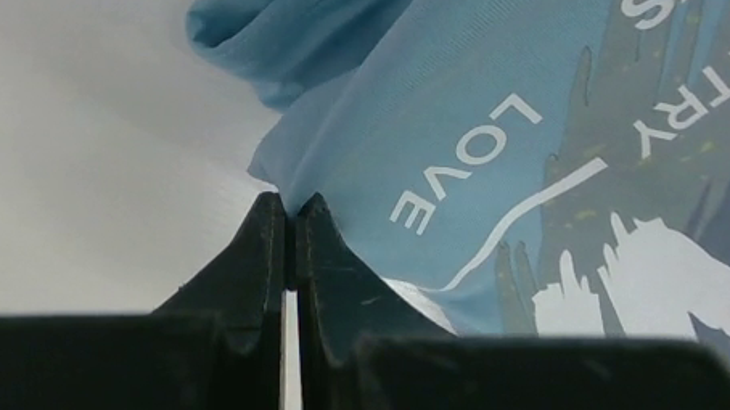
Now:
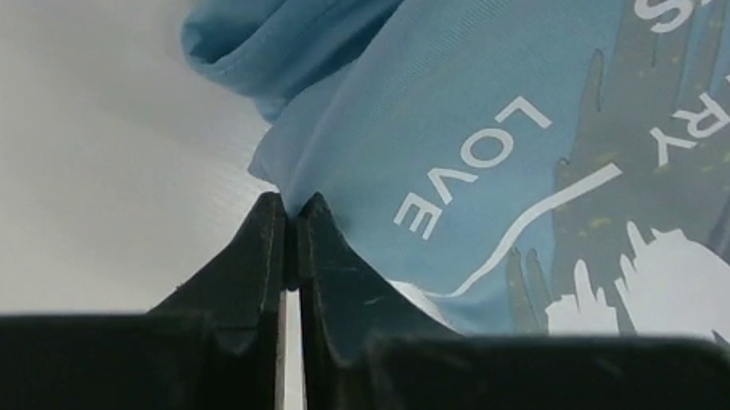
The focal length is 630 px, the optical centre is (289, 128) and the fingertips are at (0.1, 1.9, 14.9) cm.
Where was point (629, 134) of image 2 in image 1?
[614, 127]
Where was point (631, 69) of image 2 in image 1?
[616, 65]
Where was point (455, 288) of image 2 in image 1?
[447, 282]
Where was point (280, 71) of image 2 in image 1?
[277, 56]
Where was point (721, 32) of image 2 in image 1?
[698, 27]
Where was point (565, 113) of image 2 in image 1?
[555, 109]
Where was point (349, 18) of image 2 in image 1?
[343, 7]
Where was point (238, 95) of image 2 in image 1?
[238, 78]
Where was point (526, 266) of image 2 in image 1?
[514, 258]
